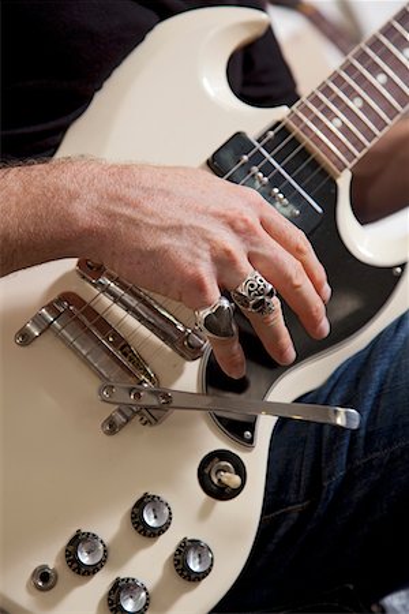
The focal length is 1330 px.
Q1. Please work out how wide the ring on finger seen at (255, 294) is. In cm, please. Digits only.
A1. 2.4

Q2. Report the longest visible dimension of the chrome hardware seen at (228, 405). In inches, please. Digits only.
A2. 6.1

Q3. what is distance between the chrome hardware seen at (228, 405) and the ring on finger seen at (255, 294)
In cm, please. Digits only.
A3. 7.8

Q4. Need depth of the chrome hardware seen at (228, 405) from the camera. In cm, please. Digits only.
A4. 79.2

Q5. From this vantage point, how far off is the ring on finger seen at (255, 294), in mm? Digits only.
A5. 754

